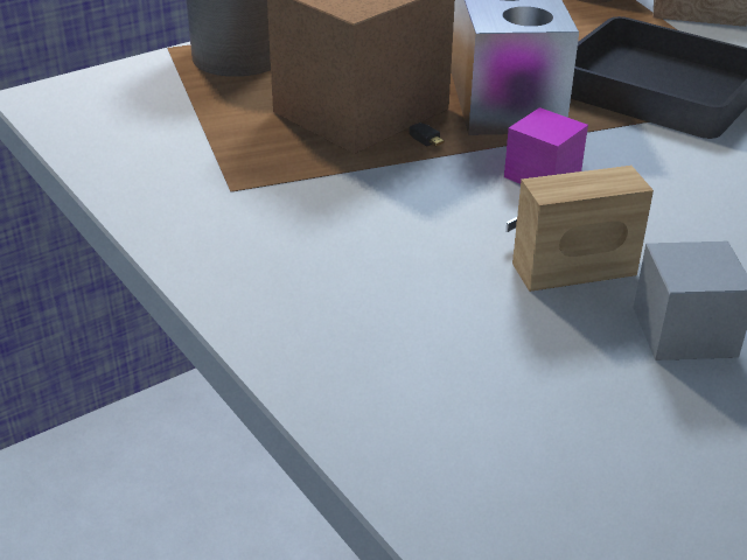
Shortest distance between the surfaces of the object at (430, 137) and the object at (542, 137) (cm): 5.3
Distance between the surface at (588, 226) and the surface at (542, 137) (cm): 9.9
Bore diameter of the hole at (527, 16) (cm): 3.4
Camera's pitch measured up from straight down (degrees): 53
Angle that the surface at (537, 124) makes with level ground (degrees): 0
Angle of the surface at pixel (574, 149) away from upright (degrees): 0
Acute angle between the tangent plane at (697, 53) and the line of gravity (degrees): 0
